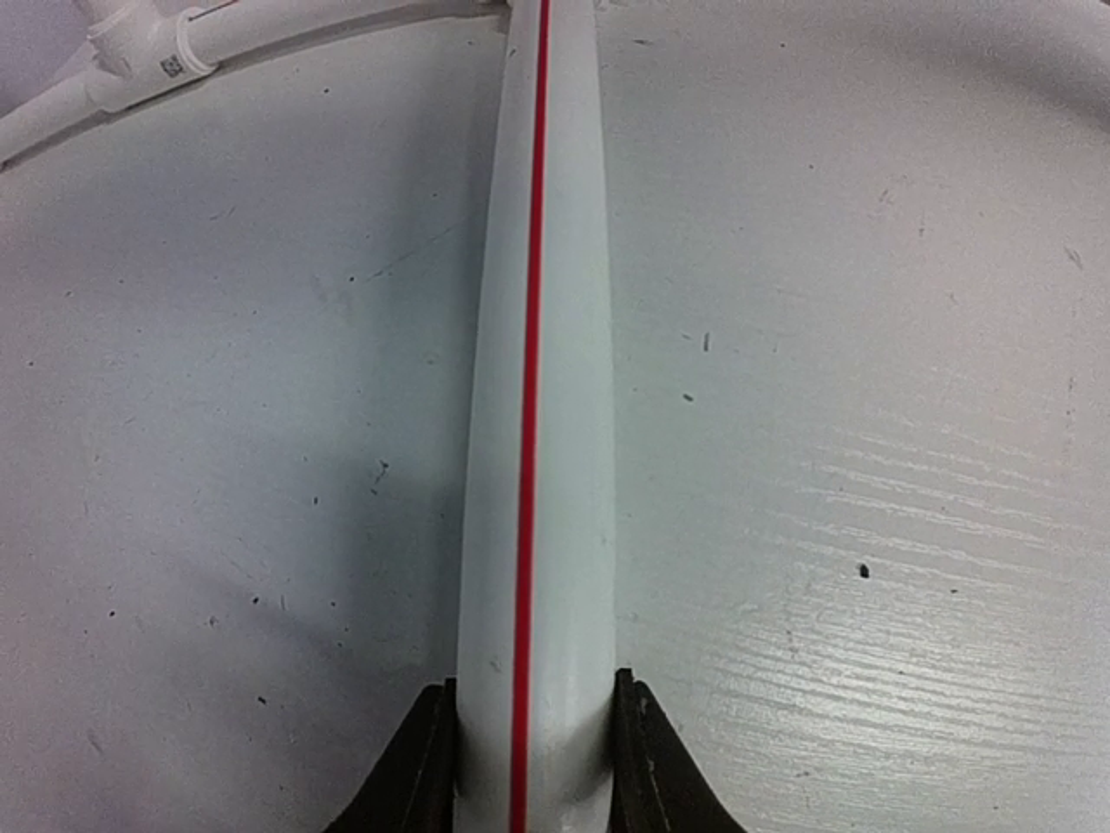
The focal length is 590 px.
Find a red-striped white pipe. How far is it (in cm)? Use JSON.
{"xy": [538, 629], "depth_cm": 8.8}
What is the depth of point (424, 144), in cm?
16.1
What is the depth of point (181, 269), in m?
0.16
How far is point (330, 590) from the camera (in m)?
0.11
